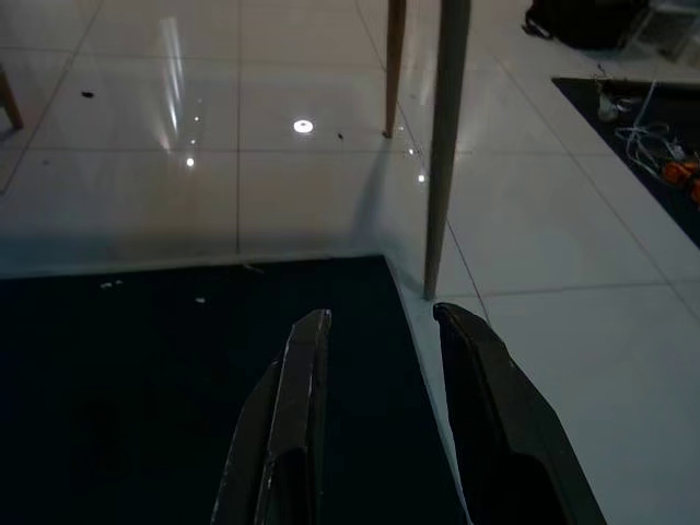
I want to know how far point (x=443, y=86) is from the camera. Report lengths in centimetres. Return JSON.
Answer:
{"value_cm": 68.6}
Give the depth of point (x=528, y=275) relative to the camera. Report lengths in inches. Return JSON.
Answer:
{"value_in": 41.9}
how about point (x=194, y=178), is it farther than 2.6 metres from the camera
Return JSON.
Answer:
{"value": false}
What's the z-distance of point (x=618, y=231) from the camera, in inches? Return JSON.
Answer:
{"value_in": 47.1}
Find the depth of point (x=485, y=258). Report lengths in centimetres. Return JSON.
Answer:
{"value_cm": 108.1}
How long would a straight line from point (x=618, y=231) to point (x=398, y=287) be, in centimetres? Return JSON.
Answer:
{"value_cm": 66.3}
